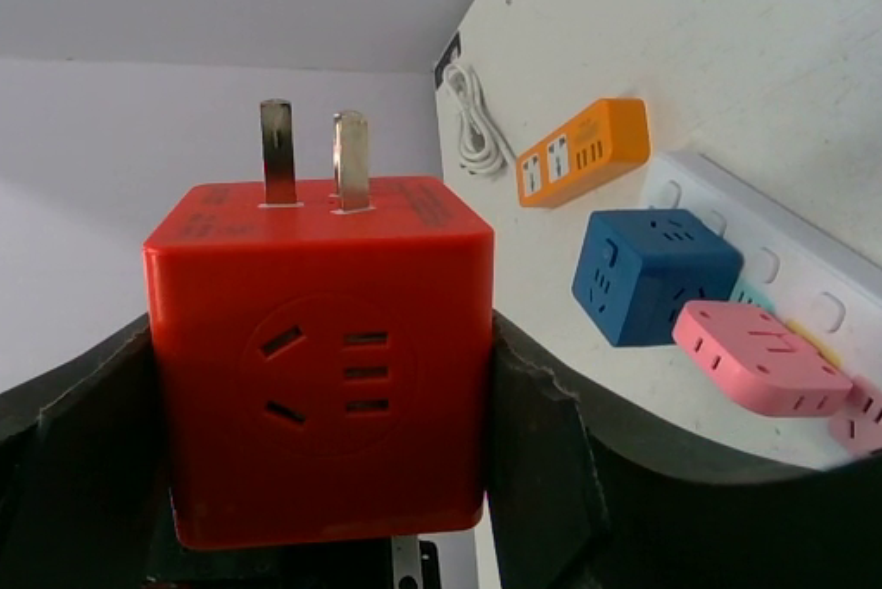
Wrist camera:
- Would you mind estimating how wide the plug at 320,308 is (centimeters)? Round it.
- I'd say 6 centimeters.
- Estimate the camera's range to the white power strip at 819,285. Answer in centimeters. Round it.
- Somewhere near 31 centimeters.
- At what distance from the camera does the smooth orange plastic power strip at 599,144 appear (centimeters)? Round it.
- The smooth orange plastic power strip at 599,144 sits about 49 centimeters away.
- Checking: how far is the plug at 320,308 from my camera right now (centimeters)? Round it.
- Roughly 11 centimeters from the viewpoint.
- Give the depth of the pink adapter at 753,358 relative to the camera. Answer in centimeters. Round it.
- It's about 29 centimeters away.
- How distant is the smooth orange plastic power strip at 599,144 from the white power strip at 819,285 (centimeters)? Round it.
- I'd say 21 centimeters.
